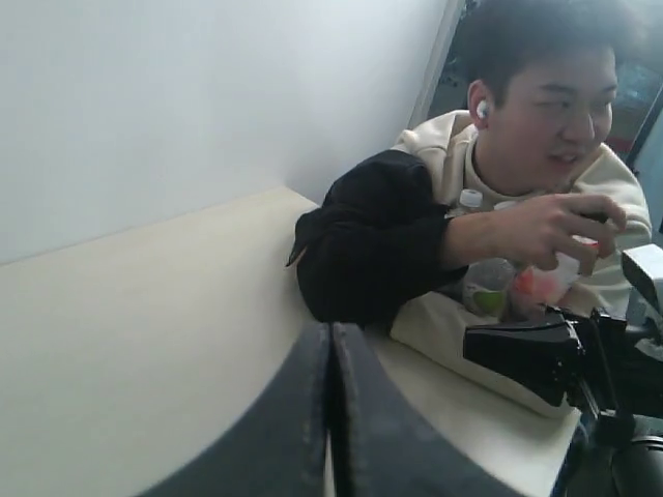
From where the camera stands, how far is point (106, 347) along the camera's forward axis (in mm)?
625

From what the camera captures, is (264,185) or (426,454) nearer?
(426,454)

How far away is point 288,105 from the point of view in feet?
3.365

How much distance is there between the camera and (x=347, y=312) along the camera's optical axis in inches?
26.24

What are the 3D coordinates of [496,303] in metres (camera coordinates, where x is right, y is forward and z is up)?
(0.223, 0.683, -0.105)

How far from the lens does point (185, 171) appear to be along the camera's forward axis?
88.9cm

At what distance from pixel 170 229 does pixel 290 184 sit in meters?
0.338

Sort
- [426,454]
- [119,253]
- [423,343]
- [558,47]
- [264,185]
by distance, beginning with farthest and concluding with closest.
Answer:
1. [264,185]
2. [119,253]
3. [423,343]
4. [558,47]
5. [426,454]

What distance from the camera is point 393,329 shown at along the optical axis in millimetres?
737

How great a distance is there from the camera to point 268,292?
79.2 cm

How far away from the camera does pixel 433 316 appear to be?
0.710 meters

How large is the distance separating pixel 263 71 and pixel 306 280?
42.7 centimetres

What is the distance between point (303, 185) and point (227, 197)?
0.247 meters

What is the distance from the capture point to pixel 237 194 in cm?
102.7

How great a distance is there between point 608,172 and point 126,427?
2.193 ft

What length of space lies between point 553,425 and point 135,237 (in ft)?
2.250

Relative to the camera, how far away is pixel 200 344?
0.662 meters

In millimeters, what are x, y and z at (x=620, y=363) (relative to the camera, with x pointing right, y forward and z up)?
(219, 389, -105)

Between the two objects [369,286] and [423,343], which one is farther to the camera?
[423,343]

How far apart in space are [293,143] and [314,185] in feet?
0.576

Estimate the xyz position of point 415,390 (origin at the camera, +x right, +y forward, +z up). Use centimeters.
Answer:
(11.2, 66.6, -21.5)

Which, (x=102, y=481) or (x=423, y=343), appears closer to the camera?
(x=102, y=481)

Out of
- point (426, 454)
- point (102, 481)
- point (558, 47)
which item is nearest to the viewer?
point (426, 454)
